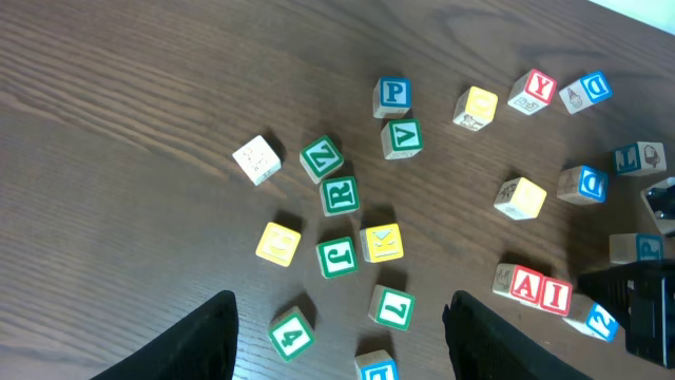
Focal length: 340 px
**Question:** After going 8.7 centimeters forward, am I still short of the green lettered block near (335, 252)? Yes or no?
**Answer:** yes

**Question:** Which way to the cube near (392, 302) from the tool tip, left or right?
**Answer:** I'd say right.

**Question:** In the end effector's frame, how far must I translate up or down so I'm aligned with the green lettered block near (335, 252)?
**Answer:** The gripper should go 10.5 centimeters down.

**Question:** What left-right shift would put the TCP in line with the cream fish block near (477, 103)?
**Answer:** Roughly 13.5 centimeters to the right.

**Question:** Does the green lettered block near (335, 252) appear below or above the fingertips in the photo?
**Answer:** The green lettered block near (335, 252) appears above the fingertips in the photo.

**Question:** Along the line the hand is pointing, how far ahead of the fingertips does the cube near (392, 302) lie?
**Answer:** About 15.1 centimeters, forward only.

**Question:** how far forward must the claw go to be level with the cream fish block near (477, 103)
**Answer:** About 26.8 centimeters.

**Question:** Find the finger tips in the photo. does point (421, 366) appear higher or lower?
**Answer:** Point (421, 366) is lower in the photo.

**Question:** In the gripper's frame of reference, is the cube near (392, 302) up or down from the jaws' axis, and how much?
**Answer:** Go 14.3 centimeters down.

